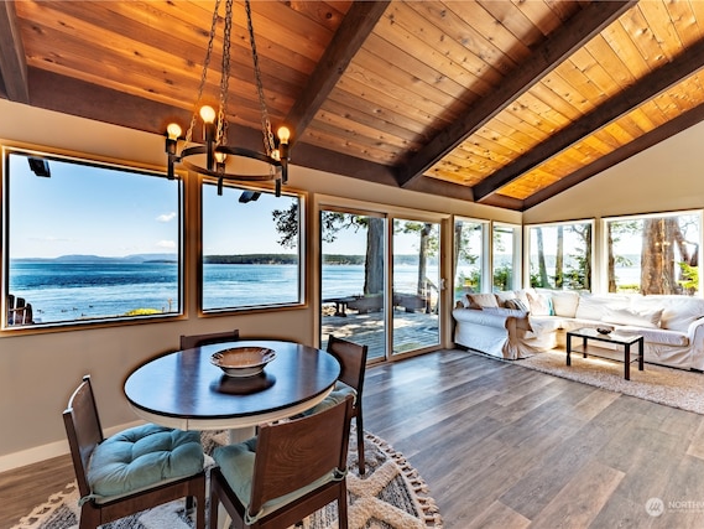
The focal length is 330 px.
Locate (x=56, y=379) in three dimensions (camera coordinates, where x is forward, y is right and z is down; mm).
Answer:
(2297, -2125, 826)

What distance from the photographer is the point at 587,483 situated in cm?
209

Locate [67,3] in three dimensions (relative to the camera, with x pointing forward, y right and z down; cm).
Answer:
(199, -177, -162)

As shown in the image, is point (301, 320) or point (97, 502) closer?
point (97, 502)

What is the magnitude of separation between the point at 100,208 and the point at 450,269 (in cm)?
458

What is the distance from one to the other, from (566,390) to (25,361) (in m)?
4.80

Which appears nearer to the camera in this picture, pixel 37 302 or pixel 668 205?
pixel 37 302

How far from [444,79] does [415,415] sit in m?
3.18

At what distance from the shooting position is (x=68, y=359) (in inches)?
92.3

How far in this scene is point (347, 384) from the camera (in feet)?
7.36

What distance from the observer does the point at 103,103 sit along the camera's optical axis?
248cm

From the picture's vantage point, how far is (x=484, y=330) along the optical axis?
4.96 metres

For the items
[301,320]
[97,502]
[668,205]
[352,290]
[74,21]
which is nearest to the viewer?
[97,502]

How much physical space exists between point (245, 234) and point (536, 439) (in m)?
3.12

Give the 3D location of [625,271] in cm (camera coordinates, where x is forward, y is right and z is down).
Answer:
(564, 453, 12)

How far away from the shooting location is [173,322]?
2.80m

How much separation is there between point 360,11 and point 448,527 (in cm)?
324

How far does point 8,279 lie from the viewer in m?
2.20

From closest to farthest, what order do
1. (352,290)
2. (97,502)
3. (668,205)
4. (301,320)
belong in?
(97,502)
(301,320)
(352,290)
(668,205)

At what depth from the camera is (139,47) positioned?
2.31 metres

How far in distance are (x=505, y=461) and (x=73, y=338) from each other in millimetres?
3219

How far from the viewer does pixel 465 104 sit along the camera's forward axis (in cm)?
369

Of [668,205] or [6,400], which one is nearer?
[6,400]
